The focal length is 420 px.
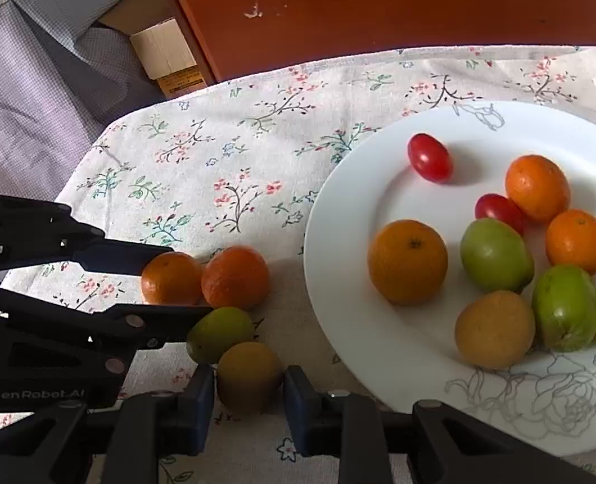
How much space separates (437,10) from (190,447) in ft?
1.07

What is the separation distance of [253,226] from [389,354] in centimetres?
11.4

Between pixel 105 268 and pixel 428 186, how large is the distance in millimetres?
175

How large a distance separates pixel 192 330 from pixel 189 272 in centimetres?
3.7

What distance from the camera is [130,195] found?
0.30 m

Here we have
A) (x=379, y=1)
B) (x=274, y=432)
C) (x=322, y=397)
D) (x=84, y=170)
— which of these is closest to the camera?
(x=322, y=397)

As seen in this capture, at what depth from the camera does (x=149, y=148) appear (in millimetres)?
348

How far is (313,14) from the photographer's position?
30.0 centimetres

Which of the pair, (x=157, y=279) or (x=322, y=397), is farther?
(x=157, y=279)

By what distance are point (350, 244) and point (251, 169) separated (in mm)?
112

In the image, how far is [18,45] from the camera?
15.48 inches

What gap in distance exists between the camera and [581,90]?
24.3cm

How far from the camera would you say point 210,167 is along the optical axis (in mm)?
297

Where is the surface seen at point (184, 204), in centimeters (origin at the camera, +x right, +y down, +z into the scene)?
(-7.5, -2.6, 27.3)

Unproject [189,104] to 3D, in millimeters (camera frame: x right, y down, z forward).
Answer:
(-98, -129, 366)

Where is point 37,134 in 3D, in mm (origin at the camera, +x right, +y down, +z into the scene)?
(-352, -157, 483)

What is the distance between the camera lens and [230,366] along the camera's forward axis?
0.14 meters

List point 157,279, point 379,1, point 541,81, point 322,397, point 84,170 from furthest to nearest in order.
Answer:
1. point 84,170
2. point 379,1
3. point 541,81
4. point 157,279
5. point 322,397

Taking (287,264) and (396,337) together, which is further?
(287,264)

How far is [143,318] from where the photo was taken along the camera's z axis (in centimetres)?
15.8

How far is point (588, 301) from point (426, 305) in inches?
2.70

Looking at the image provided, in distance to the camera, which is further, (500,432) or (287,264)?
(287,264)

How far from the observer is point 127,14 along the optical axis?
1.639 feet
